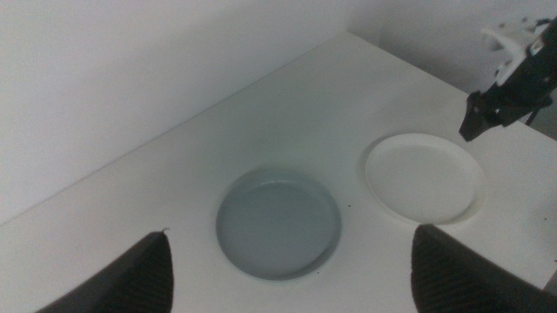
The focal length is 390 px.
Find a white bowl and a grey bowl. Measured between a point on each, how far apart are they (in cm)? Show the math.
White bowl: at (424, 176), depth ≈ 63.7 cm
Grey bowl: at (278, 225), depth ≈ 59.3 cm
Offset in the image plane ≈ 24.5 cm
Depth offset = 63.7 - 59.3 = 4.4 cm
Distance = sqrt(offset in the image plane^2 + depth offset^2) = sqrt(24.5^2 + 4.4^2) = 24.9 cm
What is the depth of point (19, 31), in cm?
48.1
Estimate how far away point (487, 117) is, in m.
0.490
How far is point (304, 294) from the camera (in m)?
0.525
